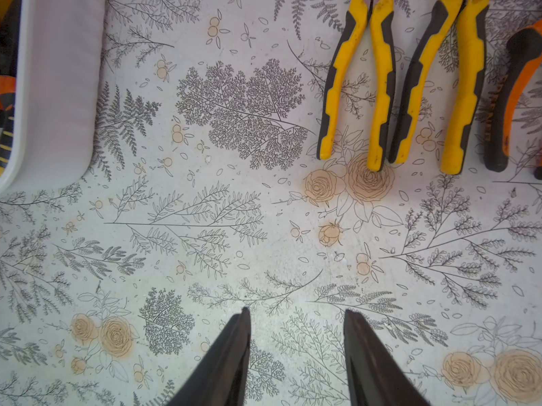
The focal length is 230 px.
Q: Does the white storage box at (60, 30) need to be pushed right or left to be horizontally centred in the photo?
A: right
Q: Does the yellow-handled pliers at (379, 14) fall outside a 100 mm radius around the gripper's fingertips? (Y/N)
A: Y
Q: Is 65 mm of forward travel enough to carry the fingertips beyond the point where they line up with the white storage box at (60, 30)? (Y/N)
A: N
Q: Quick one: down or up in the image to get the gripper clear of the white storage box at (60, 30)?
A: down
